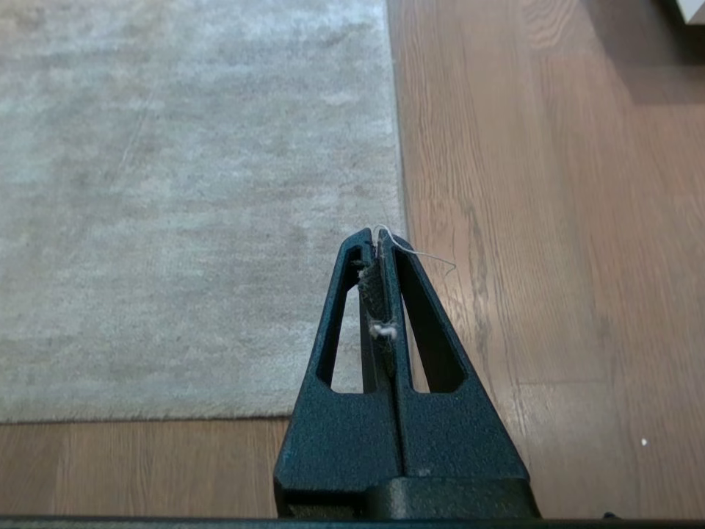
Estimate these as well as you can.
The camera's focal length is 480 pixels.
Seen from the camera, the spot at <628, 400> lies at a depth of 682mm.
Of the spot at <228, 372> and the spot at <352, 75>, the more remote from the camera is the spot at <352, 75>.
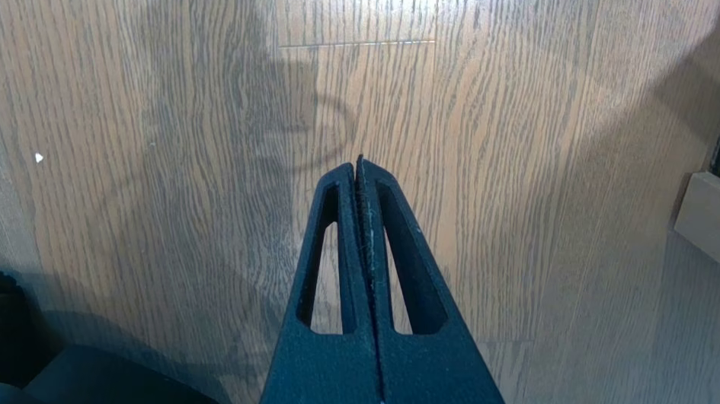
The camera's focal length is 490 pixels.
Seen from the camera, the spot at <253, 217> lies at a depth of 454mm.
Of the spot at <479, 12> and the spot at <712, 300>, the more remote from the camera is the spot at <712, 300>.
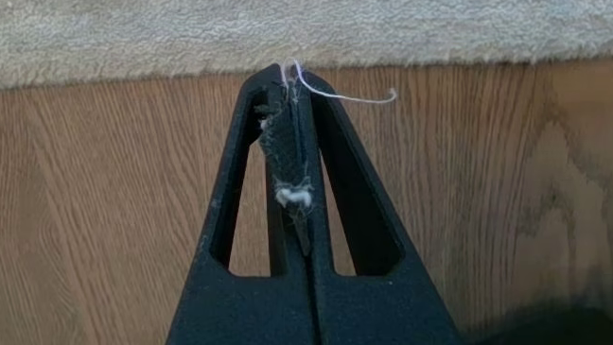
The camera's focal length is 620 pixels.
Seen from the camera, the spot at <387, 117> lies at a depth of 477mm.
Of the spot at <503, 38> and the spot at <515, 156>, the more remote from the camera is the spot at <515, 156>.
